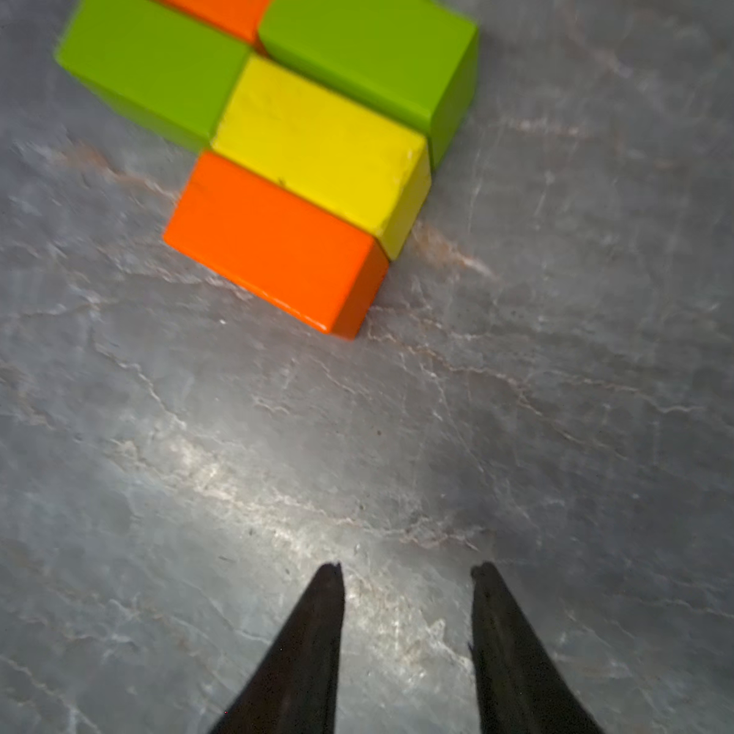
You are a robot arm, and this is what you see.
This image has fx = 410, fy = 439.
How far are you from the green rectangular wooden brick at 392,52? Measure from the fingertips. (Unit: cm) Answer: 13.3 centimeters
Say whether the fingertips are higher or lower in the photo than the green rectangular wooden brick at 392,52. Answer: lower
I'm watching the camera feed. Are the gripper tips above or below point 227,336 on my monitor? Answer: below
